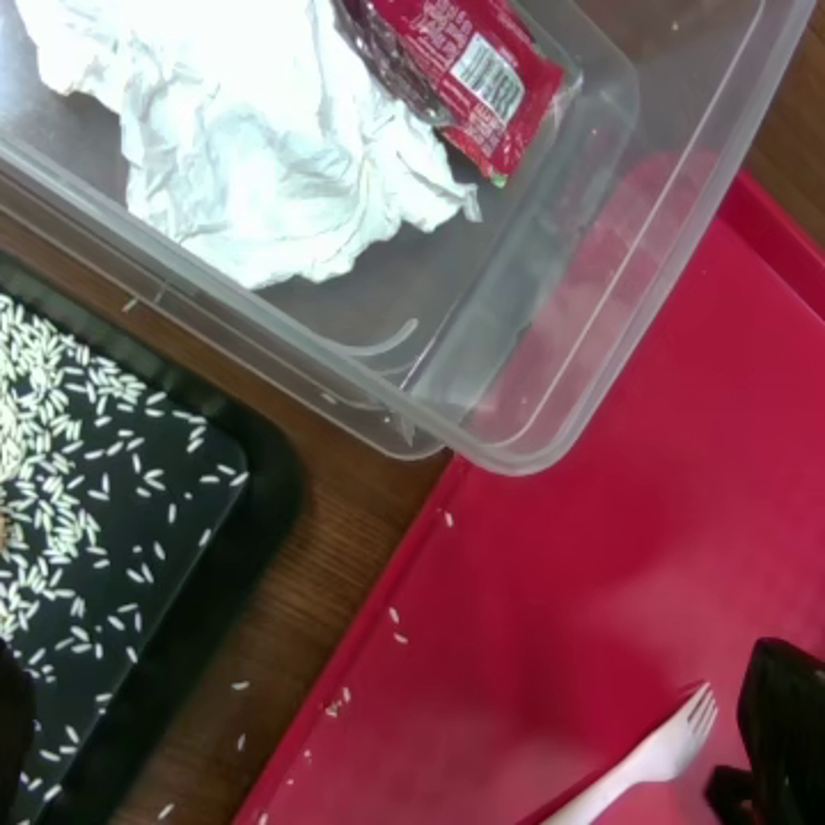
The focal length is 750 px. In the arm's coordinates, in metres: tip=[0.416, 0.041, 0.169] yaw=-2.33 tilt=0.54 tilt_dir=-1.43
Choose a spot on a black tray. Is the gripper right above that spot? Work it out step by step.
Black tray: pixel (225, 530)
Where the gripper would land: (207, 488)
Gap right in the image ≈ 0.006 m
Gap up in the image ≈ -0.015 m
Image right, in the arm's axes = (cos(yaw), sin(yaw)) = (cos(-2.33), sin(-2.33)) = (-0.688, -0.725)
Image up, in the arm's axes = (-sin(yaw), cos(yaw)) = (0.725, -0.688)
Move = gap right × image right + gap up × image up = 0.006 × (-0.688, -0.725) + (-0.015) × (0.725, -0.688) = (-0.015, 0.006) m
Target = tip + move = (0.416, 0.041) + (-0.015, 0.006) = (0.401, 0.047) m
Length of the move = √((-0.015)² + 0.006²) = 0.016 m
Lined up (within 0.02 m)? 0.016 < 0.02, so yes
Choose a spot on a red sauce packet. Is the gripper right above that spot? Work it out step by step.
Red sauce packet: pixel (489, 72)
Where the gripper would land: (207, 488)
Gap right in the image ≈ 0.098 m
Gap up in the image ≈ 0.151 m
Image right, in the arm's axes = (cos(yaw), sin(yaw)) = (cos(-2.33), sin(-2.33)) = (-0.688, -0.725)
Image up, in the arm's axes = (-sin(yaw), cos(yaw)) = (0.725, -0.688)
Move = gap right × image right + gap up × image up = 0.098 × (-0.688, -0.725) + 0.151 × (0.725, -0.688) = (0.042, -0.175) m
Target = tip + move = (0.416, 0.041) + (0.042, -0.175) = (0.458, -0.134) m
Length of the move = √(0.042² + (-0.175)²) = 0.180 m
Lined up (within 0.02 m)? 0.180 ≥ 0.02, so no
